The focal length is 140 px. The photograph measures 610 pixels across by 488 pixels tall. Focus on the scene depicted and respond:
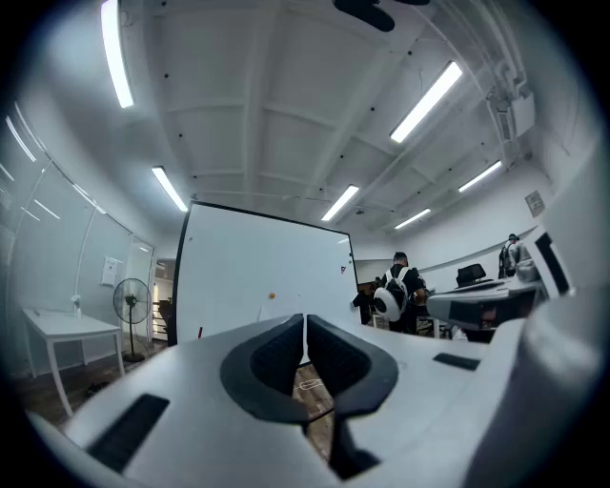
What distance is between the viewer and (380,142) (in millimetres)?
2372

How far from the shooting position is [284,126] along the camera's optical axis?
220.4 cm

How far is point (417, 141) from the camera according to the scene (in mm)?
2049

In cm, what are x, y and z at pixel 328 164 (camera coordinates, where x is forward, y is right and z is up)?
(290.9, 51.0, 174.8)

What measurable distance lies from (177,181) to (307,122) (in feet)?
10.709

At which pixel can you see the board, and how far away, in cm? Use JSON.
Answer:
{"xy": [256, 277], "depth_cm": 74.5}

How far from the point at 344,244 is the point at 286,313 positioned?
2.533ft

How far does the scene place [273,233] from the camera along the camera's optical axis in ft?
2.937

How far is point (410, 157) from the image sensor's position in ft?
7.928

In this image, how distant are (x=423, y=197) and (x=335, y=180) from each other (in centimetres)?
313.8

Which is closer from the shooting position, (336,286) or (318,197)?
(336,286)

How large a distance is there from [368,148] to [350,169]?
68.0 centimetres

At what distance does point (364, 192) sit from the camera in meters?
3.732

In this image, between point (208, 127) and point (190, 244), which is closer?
point (190, 244)

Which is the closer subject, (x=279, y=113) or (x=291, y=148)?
(x=279, y=113)

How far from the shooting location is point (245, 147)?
7.732 feet

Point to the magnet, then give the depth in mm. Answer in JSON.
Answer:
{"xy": [273, 294], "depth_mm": 761}

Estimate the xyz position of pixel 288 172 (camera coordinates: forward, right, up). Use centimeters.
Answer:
(330.8, -41.3, 176.6)

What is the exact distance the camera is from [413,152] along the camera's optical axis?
232.3 centimetres
